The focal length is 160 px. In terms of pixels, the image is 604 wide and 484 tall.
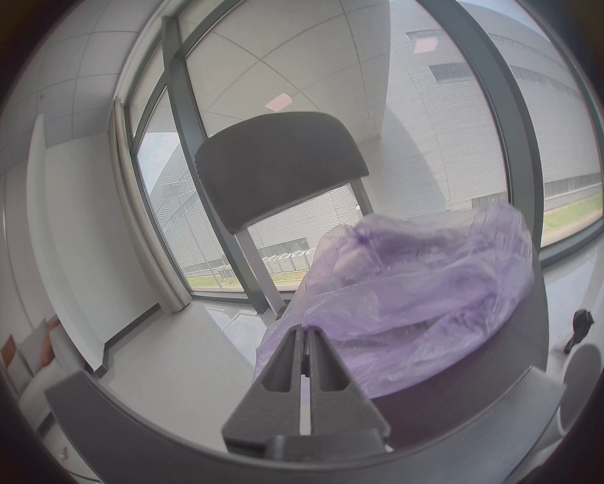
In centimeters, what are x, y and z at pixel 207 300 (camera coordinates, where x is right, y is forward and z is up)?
(-100.0, 150.7, -60.9)

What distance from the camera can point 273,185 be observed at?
0.282 m

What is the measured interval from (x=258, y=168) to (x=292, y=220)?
0.590 m

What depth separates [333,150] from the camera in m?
0.350

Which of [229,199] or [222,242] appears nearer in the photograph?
[229,199]

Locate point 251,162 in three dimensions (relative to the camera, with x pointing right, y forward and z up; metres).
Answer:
(-0.091, 0.263, 0.141)

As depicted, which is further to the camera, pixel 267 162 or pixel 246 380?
pixel 246 380

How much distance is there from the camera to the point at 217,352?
2.537 ft

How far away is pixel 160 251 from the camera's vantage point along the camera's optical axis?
1.428 meters

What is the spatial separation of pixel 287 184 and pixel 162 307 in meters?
2.088

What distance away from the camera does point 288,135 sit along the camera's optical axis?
301mm

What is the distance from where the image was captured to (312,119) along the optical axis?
33.4 cm

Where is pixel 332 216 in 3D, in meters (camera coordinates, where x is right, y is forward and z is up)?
(0.138, 0.759, 0.123)

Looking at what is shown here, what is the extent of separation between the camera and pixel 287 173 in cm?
29.5

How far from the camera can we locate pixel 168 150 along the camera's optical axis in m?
1.057

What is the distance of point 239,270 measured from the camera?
3.126 ft

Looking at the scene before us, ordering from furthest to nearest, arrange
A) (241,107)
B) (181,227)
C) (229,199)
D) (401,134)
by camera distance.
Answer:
1. (181,227)
2. (241,107)
3. (401,134)
4. (229,199)

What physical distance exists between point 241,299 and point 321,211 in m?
0.931

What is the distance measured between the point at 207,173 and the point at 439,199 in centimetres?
78.2

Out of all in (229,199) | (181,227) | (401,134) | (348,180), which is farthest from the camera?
(181,227)

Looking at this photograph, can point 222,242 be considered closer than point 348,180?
No

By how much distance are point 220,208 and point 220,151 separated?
0.102m

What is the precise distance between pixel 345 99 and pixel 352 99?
0.086 feet
